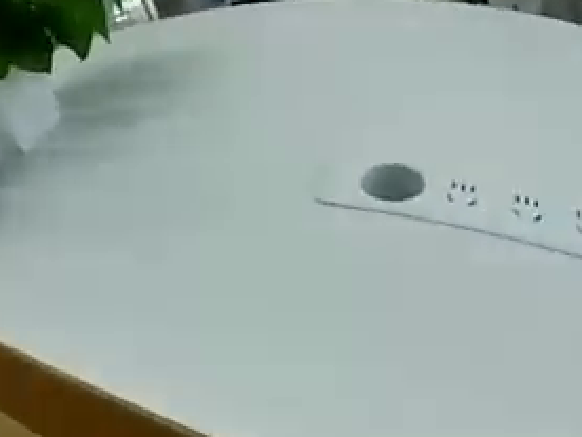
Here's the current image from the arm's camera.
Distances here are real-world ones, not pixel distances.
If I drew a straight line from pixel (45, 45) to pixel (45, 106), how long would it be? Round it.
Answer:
11 cm
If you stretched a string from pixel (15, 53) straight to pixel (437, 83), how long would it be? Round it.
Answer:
42 cm
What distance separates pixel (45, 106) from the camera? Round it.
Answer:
50 cm
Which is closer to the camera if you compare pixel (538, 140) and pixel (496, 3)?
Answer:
pixel (538, 140)
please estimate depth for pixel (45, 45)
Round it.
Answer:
42 cm
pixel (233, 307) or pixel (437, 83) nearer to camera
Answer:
pixel (233, 307)
